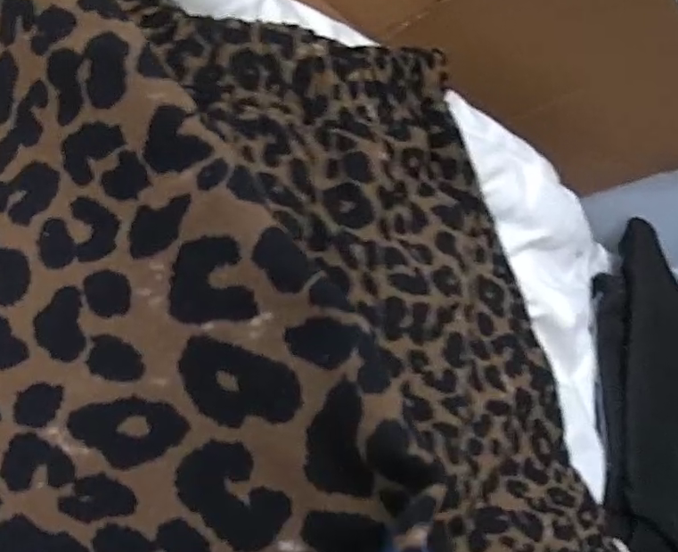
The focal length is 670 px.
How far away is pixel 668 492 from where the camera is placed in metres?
0.507

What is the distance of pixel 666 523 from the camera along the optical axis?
0.486m

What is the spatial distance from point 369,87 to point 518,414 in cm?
21.3

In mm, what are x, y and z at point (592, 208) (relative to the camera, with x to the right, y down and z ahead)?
(234, -68, 581)

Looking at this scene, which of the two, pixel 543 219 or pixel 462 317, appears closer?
pixel 462 317

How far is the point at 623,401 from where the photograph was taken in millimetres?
489

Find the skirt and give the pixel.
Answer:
(69, 257)

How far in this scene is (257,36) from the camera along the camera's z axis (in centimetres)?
31.7

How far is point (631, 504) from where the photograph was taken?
17.63 inches

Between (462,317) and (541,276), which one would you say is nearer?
(462,317)

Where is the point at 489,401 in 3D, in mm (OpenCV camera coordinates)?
(87, 72, 370)

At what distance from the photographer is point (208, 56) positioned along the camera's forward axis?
0.299 metres

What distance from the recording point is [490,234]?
1.350ft

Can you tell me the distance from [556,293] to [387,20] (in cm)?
24.5

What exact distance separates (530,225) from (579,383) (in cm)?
12.3

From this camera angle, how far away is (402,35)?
0.485 metres

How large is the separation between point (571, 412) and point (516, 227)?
0.138 meters
